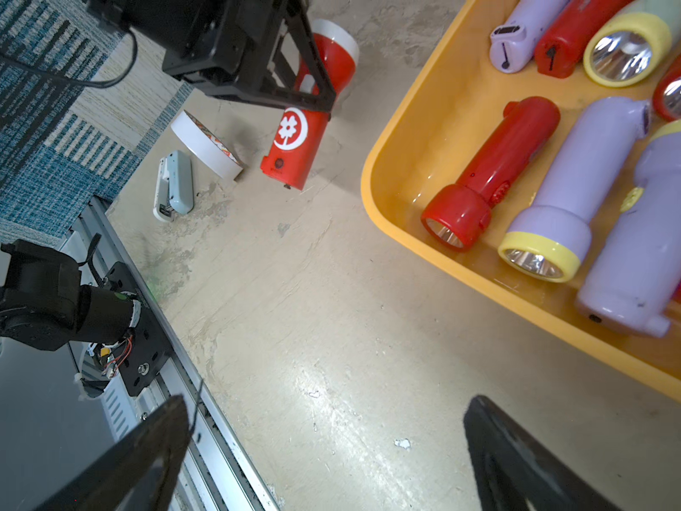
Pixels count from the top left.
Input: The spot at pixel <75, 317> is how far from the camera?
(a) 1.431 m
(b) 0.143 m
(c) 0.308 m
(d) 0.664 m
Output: c
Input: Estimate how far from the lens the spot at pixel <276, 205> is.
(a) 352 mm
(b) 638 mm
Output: a
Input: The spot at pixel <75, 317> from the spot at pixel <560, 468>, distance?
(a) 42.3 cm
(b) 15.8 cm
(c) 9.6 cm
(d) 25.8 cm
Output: a
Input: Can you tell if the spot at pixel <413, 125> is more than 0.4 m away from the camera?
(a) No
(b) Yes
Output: a
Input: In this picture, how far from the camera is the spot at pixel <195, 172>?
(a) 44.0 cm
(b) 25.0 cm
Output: a
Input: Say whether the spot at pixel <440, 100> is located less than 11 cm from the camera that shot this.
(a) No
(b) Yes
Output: a
